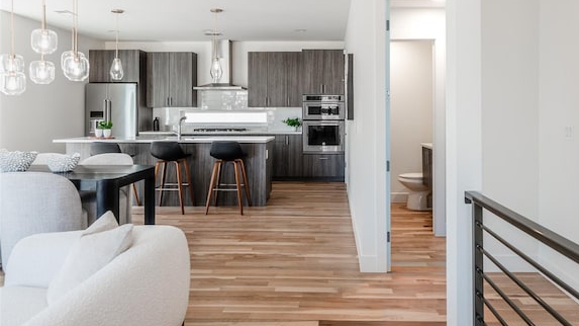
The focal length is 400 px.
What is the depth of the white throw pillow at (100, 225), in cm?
190.9
